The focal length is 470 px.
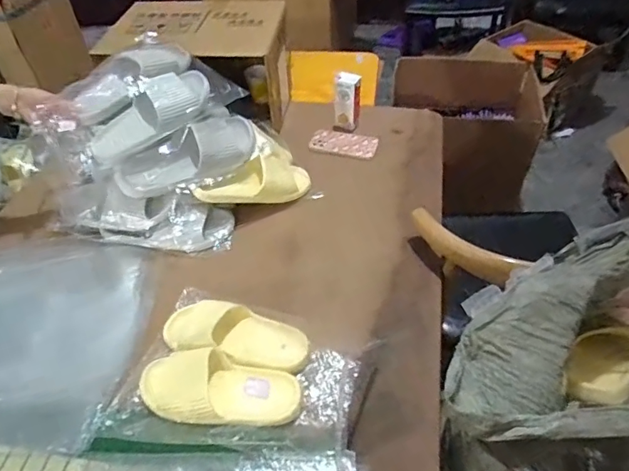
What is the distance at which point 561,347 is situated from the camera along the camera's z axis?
0.54 m

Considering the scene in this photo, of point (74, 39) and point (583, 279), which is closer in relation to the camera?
point (583, 279)

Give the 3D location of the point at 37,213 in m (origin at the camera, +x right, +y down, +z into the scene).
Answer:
(-0.601, -0.047, 1.021)

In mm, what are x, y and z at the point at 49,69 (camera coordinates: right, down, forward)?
(-1047, -654, 1855)

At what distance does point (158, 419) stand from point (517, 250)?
103.0 centimetres

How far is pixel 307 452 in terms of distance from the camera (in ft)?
2.12

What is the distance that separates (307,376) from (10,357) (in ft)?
1.61

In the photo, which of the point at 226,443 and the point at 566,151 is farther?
the point at 566,151

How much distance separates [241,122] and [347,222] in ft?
0.97

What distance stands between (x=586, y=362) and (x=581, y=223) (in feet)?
3.93

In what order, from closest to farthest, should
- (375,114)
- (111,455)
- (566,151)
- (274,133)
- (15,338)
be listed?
1. (111,455)
2. (15,338)
3. (274,133)
4. (375,114)
5. (566,151)

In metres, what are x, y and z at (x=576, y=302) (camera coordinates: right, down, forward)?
(0.316, 0.081, 0.569)

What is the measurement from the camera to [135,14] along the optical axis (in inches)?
43.09

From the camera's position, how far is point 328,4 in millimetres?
2009

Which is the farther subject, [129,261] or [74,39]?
[74,39]

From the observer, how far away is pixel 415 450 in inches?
26.25

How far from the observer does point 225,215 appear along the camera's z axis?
0.95 m

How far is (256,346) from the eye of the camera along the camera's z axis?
75.6cm

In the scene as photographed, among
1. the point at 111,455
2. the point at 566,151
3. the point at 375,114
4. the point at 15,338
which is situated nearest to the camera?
the point at 111,455

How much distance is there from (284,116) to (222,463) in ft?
2.60

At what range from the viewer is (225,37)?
99.3cm

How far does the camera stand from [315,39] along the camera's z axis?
6.958 feet

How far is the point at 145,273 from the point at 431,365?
0.54 m
